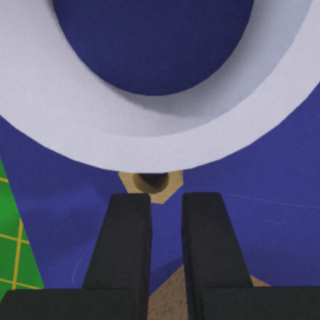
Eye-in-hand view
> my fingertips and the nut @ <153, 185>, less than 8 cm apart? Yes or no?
Yes.
